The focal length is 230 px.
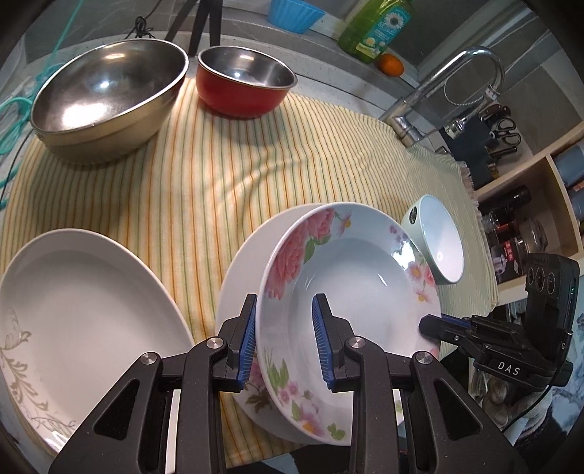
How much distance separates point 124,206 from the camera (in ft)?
0.456

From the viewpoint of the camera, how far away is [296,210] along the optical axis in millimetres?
172

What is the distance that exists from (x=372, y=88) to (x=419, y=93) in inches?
6.74

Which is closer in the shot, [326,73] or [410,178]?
[410,178]

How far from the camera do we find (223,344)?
0.253 feet

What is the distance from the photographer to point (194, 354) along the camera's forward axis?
0.071 m

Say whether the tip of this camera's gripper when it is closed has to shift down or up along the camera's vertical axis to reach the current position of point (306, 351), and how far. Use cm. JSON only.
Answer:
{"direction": "down", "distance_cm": 3.4}

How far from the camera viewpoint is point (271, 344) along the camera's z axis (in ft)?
0.366

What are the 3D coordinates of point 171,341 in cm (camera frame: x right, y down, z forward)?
(-7.2, 6.1, 11.5)

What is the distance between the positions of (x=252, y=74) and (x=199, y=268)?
234 millimetres

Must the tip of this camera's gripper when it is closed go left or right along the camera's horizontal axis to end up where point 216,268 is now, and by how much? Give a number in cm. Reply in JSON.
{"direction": "left", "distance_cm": 5.2}

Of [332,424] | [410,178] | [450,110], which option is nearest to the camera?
[332,424]

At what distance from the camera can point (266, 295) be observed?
4.50 inches

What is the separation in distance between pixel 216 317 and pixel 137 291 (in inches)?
2.11

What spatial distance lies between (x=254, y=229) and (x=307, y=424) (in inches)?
5.79

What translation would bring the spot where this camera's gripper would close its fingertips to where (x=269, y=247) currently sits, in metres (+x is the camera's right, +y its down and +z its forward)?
(-0.012, -0.031, 0.023)

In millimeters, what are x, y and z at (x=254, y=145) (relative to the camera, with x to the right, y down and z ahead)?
(-34, -97, 208)

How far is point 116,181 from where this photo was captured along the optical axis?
14.0 centimetres

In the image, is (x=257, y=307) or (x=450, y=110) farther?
(x=450, y=110)

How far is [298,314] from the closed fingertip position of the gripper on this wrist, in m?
0.016

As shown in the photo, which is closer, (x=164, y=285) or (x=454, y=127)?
(x=164, y=285)

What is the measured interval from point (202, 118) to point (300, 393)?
0.822 ft

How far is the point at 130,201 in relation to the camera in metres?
0.142

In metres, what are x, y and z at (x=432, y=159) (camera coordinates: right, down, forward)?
(0.340, -0.197, 0.425)

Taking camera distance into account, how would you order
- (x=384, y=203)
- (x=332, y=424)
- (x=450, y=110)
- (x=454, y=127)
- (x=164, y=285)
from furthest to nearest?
(x=450, y=110), (x=454, y=127), (x=384, y=203), (x=164, y=285), (x=332, y=424)

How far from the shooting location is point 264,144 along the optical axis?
21.4cm

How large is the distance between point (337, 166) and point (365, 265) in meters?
0.130
